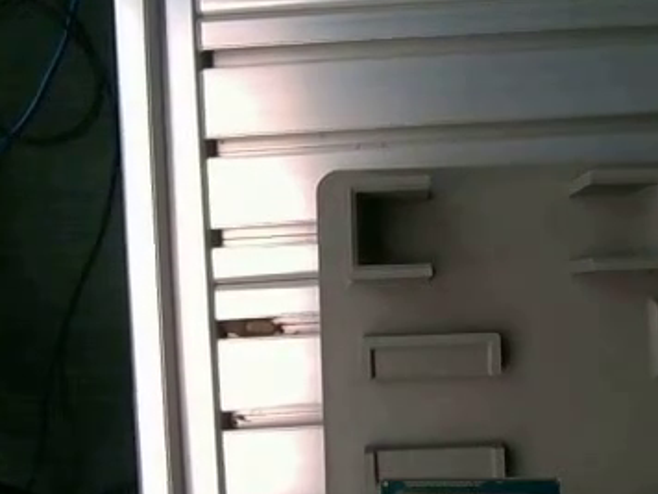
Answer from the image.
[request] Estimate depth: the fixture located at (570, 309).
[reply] 12.0 inches.
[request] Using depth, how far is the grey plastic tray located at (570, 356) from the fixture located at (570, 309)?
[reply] 0.8 inches.
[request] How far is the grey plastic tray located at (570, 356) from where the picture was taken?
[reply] 11.9 inches.
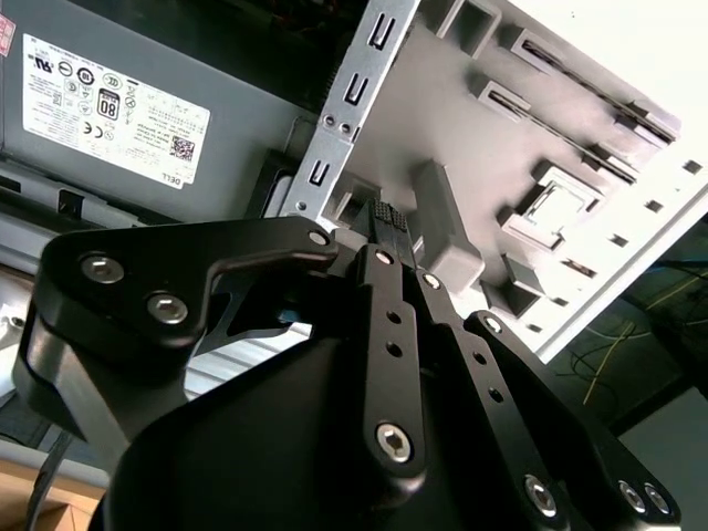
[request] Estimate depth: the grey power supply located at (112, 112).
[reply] 7.5 inches.
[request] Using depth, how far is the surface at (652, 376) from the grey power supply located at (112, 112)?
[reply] 77.6 inches.
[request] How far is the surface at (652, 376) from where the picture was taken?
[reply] 64.6 inches.
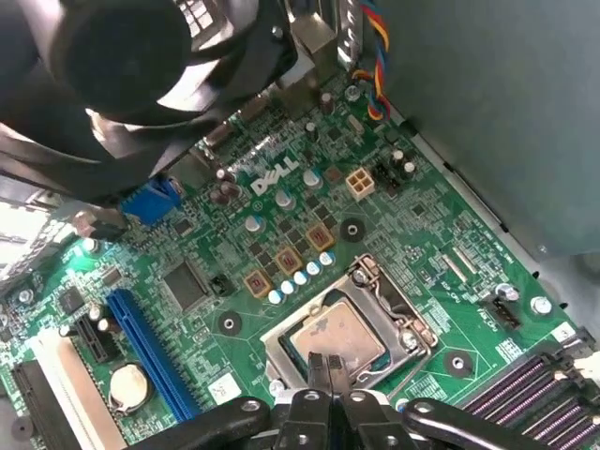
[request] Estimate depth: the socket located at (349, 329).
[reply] 6.5 inches.
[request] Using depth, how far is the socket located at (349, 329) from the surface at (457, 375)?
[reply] 2.0 inches.
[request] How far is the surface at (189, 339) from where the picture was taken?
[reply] 7.2 inches.
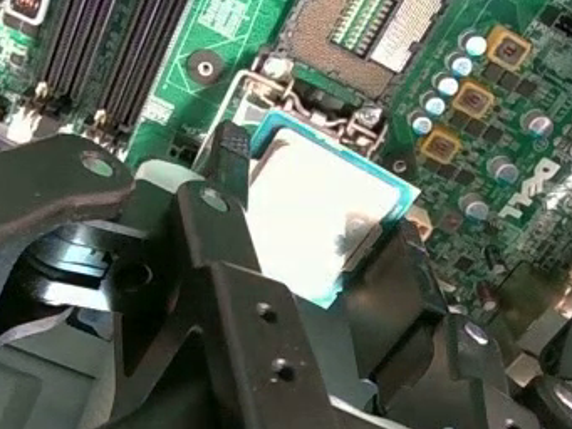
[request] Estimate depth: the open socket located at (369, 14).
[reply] 8.3 inches.
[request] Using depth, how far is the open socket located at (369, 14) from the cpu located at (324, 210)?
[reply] 3.6 inches.
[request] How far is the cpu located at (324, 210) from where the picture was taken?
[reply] 5.8 inches.
